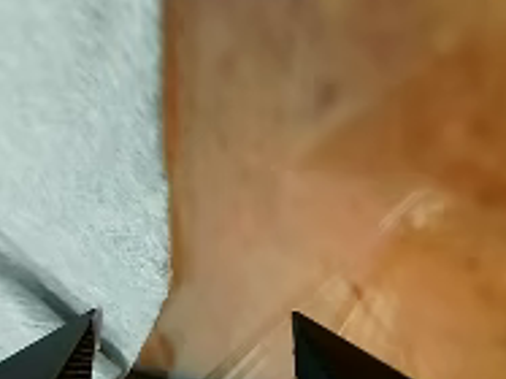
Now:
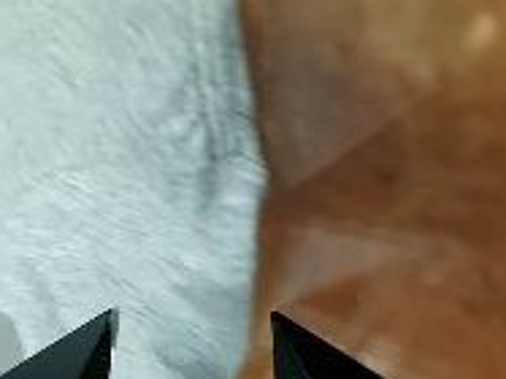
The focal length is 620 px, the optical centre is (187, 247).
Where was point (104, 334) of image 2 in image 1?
on the gripper
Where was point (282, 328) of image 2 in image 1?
on the gripper
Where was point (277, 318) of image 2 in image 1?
on the gripper
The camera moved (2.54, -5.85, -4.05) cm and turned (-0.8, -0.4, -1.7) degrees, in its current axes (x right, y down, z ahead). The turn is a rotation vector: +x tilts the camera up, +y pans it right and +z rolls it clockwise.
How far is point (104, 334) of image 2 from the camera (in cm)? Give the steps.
Match in image 1: it moves with the camera, so can't triangulate
Estimated depth ≈ 17.6 cm
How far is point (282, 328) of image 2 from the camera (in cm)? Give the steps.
Match in image 1: it moves with the camera, so can't triangulate
Estimated depth ≈ 18.2 cm
